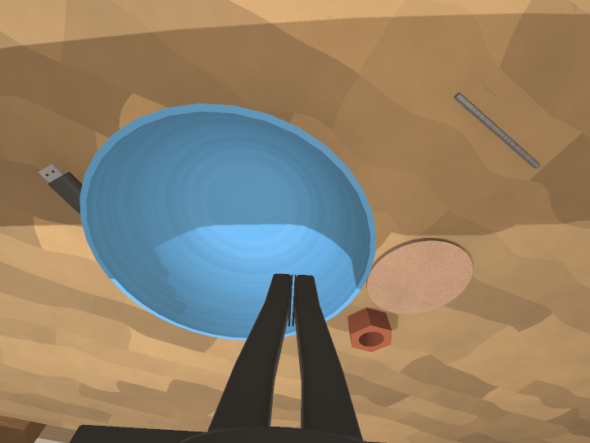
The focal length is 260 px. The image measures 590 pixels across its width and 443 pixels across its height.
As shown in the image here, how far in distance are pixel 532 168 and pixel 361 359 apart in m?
0.254

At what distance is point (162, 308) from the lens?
17.7 centimetres

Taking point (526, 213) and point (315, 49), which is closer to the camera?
point (315, 49)

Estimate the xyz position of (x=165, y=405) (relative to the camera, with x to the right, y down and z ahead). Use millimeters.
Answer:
(-193, 274, 384)

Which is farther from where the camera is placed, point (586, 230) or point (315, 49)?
point (586, 230)

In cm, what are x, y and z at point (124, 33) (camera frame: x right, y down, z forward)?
(-9.2, -10.2, 14.0)

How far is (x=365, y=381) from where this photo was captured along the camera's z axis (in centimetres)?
33.4

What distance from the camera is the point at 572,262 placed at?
22.0 cm

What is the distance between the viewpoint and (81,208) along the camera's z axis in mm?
130

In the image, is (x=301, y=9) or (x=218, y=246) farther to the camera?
(x=218, y=246)

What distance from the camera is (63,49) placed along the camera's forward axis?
14.4cm

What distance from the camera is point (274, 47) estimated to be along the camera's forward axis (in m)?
0.142

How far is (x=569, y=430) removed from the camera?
40.4cm

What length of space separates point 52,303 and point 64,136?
0.191 metres

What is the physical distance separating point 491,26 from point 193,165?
18.5 cm

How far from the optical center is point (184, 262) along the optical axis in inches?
7.71

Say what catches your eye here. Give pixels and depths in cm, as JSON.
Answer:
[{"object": "bowl", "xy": [224, 216], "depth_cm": 19.8}, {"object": "coaster", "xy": [419, 276], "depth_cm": 22.7}, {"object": "plug", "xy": [63, 184], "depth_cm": 18.0}, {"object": "nut", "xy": [368, 324], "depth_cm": 24.2}]

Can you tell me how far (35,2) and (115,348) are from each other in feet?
1.059
